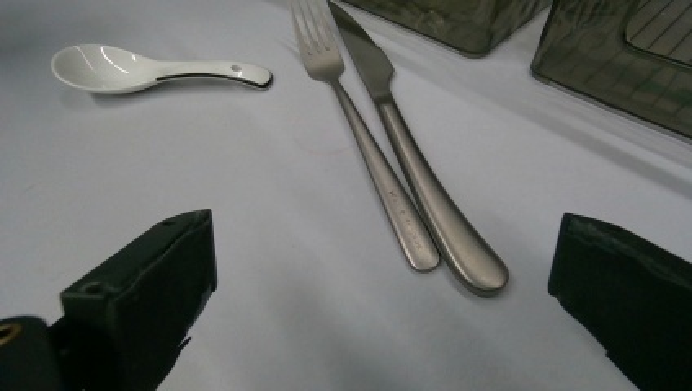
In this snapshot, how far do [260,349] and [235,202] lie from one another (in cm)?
6.9

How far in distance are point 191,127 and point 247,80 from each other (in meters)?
0.043

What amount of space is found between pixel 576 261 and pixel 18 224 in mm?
233

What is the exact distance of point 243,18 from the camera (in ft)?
0.888

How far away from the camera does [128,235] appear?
0.163 meters

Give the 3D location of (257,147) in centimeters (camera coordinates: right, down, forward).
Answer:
(-4.6, -2.5, 18.6)

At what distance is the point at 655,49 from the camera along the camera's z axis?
0.482 feet

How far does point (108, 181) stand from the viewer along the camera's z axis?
0.607 ft

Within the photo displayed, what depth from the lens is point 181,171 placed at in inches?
7.19

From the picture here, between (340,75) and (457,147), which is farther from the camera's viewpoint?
(340,75)

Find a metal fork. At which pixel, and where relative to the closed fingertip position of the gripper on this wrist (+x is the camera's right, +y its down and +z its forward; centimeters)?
(359, 123), offset (-0.1, -4.4, 7.3)

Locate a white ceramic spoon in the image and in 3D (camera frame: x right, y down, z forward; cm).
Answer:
(123, 69), at (-14.3, -8.2, 22.7)

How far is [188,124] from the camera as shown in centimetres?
20.4

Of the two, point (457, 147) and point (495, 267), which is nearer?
point (495, 267)

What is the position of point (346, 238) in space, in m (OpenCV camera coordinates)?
(0.001, 0.018, 0.149)

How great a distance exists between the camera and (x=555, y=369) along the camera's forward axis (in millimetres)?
112

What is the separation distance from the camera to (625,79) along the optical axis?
0.528 ft

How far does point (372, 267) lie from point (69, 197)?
160mm

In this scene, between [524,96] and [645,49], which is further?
[524,96]
